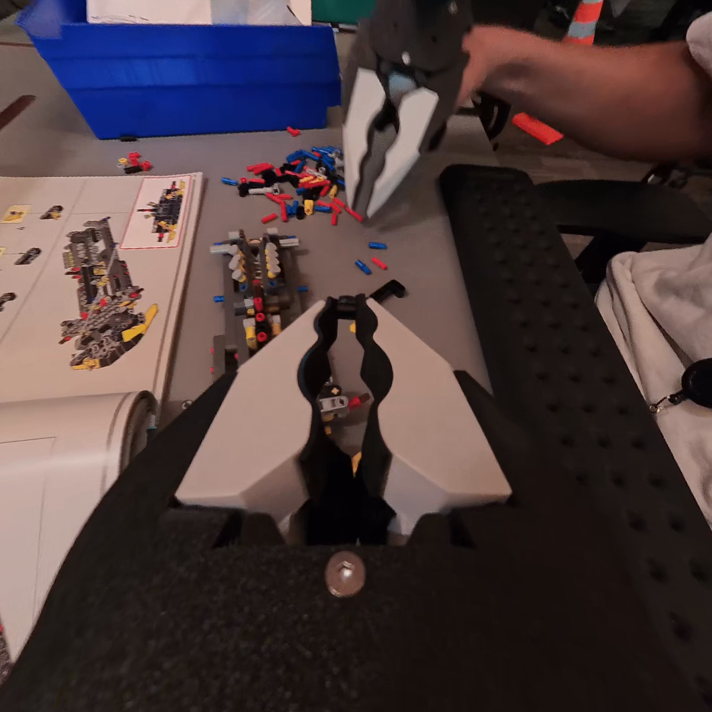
What distance separates point (127, 514) from the camera? Use cm. Digits only. Answer: 6.2
distance camera point (233, 61)
Use cm. Digits only. Answer: 32.7
point (309, 333) vs point (510, 638), which is further away Answer: point (309, 333)
Does point (305, 418) sit beyond the 10 centimetres mark from the camera? Answer: No
which of point (290, 486) and point (50, 413) does the camera see from farther away Answer: point (50, 413)
